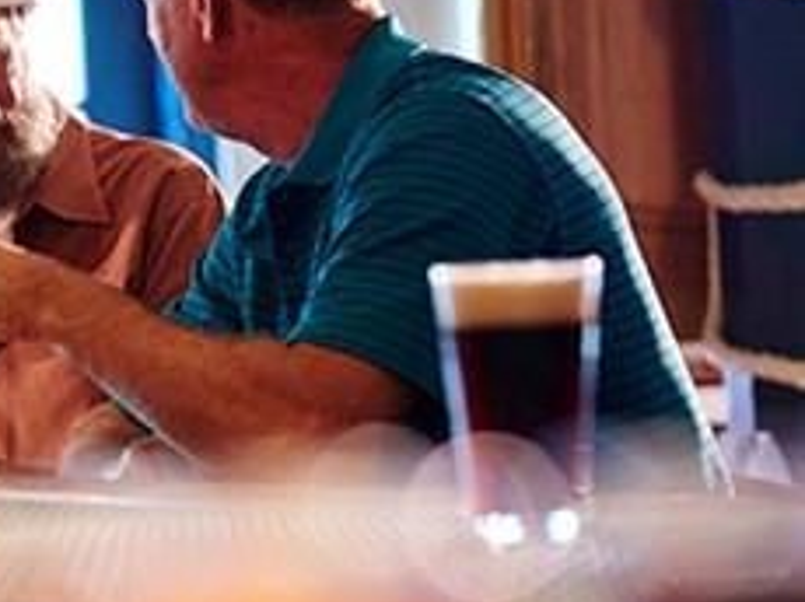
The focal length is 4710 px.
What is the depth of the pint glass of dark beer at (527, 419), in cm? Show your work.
Opposite edges: (514, 260), (529, 542)
Real span ≈ 14.6 cm
Span in pixels = √((529 − 514)² + (542 − 260)²) = 282 px
Distance from the camera = focal length × real span / span in pixels = 4710 × 14.6 / 282 = 243.9 cm
